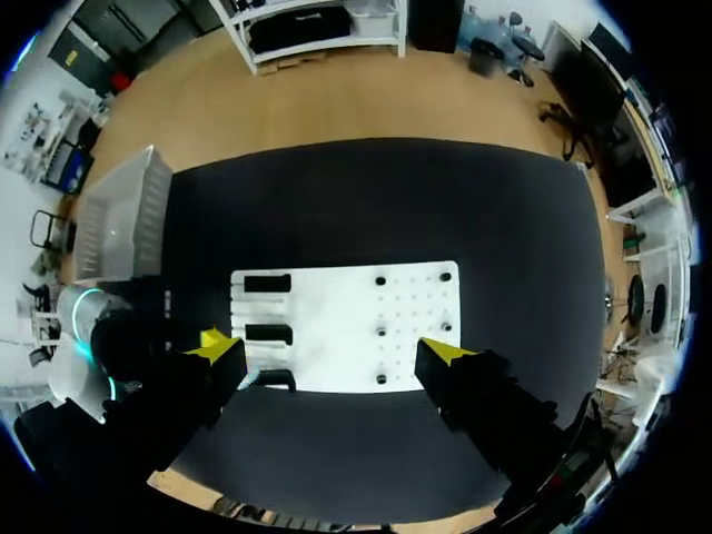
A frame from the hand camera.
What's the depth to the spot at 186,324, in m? 0.30 meters
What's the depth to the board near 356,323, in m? 0.27 meters
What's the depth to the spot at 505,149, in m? 0.29 meters
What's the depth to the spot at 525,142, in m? 1.02 meters
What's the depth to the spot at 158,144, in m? 1.35 meters
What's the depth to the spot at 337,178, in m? 0.31 meters
